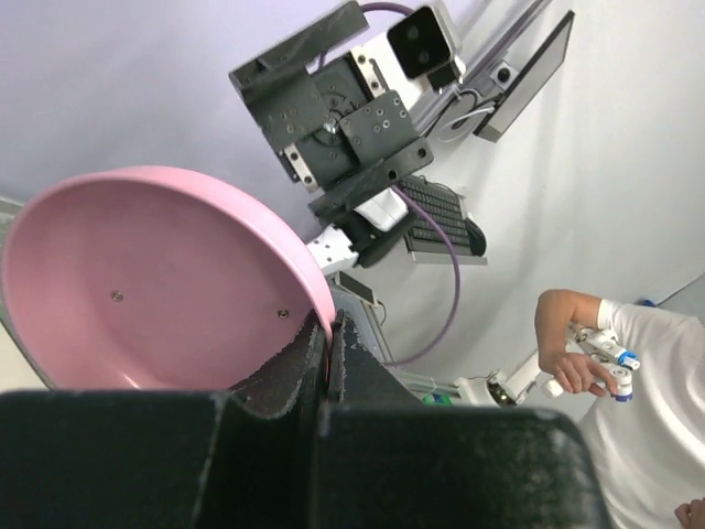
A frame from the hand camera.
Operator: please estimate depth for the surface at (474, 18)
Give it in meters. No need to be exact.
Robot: Approximately 0.77 meters
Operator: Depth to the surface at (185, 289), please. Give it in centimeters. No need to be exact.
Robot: Approximately 15 centimeters
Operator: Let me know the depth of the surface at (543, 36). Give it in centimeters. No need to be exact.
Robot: Approximately 81 centimeters
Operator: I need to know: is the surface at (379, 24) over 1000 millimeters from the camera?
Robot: No
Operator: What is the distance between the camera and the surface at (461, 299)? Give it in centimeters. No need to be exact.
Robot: Approximately 146 centimeters
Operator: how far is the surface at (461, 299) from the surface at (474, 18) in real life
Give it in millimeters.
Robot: Approximately 902 millimeters
